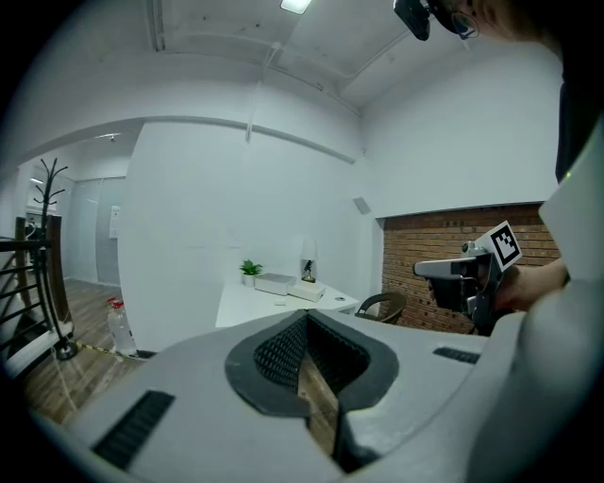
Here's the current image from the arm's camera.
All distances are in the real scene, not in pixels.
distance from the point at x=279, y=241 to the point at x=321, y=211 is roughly 1.7 feet
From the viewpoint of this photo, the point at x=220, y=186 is 3.3 feet away.
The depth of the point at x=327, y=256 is 4.8 feet.
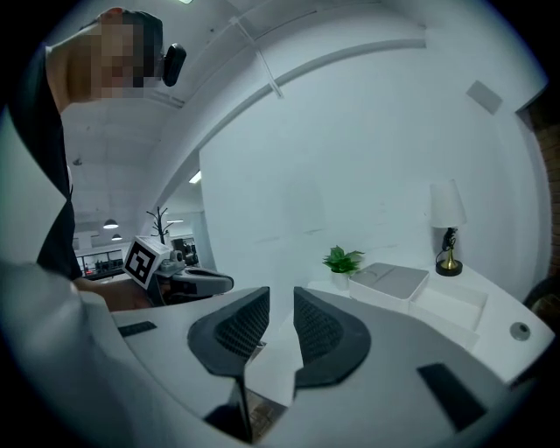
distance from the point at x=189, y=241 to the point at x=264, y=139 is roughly 15.8 feet
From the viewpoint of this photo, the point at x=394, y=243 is 1.7 feet away.
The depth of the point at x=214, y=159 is 3.6 feet.
